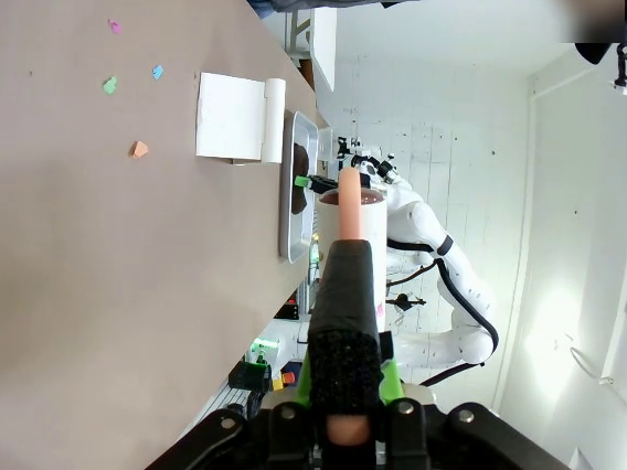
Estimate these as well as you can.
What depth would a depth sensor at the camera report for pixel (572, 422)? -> 2.27 metres
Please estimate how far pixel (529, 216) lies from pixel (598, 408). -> 2.07 metres
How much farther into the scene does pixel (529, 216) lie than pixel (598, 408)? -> 1.57 metres
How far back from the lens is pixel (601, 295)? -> 2.21 metres
